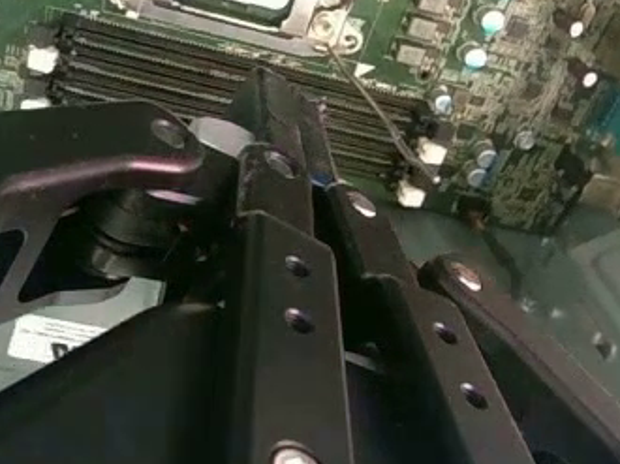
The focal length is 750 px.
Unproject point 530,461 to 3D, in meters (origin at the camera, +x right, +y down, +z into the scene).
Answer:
(0.022, 0.023, 0.082)

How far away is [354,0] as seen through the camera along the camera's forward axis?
263 mm

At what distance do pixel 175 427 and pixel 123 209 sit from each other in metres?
0.042

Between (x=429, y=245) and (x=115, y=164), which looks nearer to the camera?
(x=115, y=164)

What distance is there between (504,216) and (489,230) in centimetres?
1.1

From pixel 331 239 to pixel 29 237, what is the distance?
0.156 ft

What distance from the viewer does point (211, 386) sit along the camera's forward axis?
79 mm

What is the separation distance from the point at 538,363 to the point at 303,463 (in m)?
0.053

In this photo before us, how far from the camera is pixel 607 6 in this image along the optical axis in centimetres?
28.0

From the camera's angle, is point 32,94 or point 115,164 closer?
point 115,164

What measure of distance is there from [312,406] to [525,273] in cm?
24.4

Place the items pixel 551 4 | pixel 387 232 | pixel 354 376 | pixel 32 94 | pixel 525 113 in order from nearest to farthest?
1. pixel 354 376
2. pixel 387 232
3. pixel 32 94
4. pixel 551 4
5. pixel 525 113

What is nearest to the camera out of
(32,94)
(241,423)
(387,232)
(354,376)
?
(241,423)

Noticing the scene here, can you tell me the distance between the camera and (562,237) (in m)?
0.335

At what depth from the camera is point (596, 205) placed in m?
0.302

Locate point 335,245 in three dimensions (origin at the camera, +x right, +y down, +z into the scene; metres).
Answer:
(0.004, 0.002, 0.117)

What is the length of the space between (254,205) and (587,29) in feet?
0.723

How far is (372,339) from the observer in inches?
4.00

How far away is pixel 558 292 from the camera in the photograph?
0.282m

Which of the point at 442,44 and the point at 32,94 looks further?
the point at 442,44

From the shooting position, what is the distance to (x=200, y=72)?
0.275 meters

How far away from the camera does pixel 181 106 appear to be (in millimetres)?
281

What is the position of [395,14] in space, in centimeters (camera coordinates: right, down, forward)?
(3.1, -8.0, 27.2)
